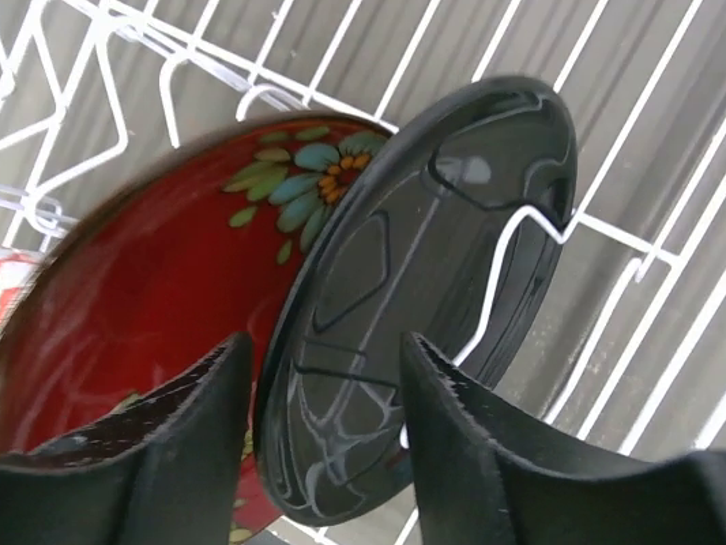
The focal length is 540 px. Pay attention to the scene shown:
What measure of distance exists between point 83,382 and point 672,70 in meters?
0.245

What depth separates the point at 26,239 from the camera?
10.70 inches

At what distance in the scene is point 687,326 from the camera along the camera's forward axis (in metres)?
0.227

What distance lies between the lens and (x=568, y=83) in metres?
0.231

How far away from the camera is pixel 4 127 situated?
10.74 inches

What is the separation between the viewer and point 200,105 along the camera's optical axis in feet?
0.840

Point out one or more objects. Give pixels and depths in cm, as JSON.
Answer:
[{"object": "black plate", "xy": [428, 281], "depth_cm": 14.0}]

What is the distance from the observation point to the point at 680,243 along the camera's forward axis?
227 mm

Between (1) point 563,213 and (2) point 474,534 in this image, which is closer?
(2) point 474,534

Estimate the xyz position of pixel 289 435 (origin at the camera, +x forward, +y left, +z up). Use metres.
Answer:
(0.125, 0.017, -0.038)

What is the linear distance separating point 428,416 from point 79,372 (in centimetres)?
7.5

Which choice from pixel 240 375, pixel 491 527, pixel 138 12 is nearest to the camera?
pixel 491 527

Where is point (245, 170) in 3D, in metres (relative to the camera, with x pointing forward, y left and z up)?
(0.124, 0.028, 0.024)

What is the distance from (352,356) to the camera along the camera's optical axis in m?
0.131

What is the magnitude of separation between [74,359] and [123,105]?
0.193m

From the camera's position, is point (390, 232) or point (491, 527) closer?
point (491, 527)

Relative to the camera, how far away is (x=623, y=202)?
22.9 centimetres

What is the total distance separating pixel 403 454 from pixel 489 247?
0.071 meters
